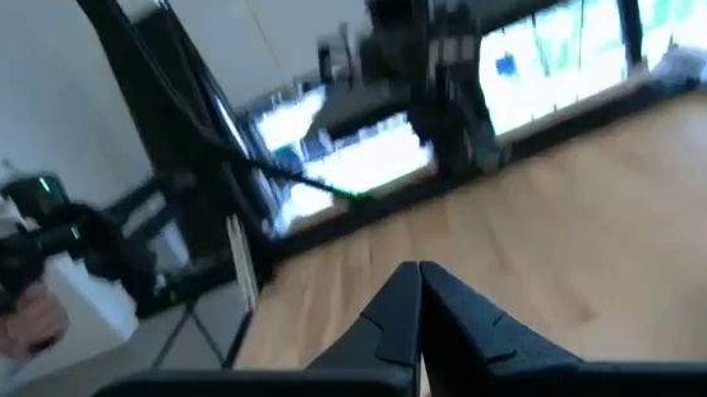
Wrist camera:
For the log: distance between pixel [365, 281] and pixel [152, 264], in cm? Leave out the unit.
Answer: 42.3
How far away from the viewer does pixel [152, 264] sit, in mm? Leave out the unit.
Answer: 738
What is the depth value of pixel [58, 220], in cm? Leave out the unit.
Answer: 63.9
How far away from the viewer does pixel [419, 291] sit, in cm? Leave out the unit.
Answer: 8.4
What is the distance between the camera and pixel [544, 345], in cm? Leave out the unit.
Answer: 6.1
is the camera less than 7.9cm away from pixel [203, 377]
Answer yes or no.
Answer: yes
